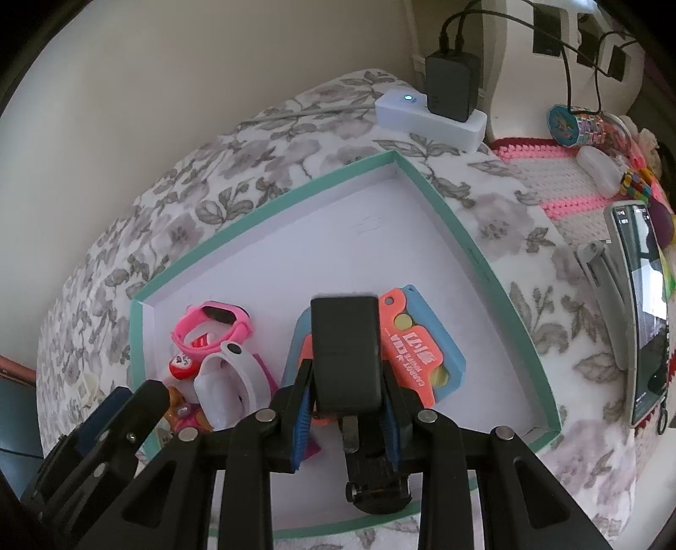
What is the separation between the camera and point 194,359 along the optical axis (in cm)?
16.5

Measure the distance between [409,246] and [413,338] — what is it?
74mm

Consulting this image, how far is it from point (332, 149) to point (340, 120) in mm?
61

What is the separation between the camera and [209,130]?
1.114ft

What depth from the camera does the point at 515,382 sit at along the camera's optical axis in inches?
5.21

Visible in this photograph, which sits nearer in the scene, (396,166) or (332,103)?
(396,166)

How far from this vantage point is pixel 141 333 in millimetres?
202

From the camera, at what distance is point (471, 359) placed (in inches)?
5.74

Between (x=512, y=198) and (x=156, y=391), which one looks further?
(x=512, y=198)

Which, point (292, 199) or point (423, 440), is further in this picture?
point (292, 199)

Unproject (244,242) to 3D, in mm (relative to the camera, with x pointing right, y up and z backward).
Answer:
(-86, 49, -214)

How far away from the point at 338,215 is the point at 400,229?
0.052 m

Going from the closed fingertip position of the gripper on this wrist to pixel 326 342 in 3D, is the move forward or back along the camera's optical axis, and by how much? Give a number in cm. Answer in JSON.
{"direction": "back", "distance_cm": 2.9}

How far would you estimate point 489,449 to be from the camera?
0.202 feet

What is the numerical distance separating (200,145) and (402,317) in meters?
0.455

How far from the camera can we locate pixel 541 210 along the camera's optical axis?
16.7cm

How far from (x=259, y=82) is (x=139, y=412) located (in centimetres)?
46.4

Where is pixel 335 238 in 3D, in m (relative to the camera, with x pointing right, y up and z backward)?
(-0.006, 0.046, -0.198)

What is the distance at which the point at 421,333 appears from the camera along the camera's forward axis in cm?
13.9

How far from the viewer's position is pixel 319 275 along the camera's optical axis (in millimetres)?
191

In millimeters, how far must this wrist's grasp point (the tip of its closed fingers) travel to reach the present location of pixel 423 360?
43

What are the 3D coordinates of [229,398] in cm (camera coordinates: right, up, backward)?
(-7.4, -6.6, -15.0)

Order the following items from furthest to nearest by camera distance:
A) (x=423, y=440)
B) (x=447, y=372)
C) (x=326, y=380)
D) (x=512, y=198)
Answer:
(x=512, y=198) > (x=447, y=372) > (x=326, y=380) > (x=423, y=440)

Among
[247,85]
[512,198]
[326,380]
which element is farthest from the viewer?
[247,85]

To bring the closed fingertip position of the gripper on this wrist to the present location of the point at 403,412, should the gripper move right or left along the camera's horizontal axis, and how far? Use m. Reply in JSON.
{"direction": "right", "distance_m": 0.020}

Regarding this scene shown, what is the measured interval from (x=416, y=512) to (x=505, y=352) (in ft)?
0.362

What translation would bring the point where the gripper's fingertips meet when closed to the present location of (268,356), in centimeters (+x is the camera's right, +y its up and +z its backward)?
(-5.4, -0.5, -4.9)
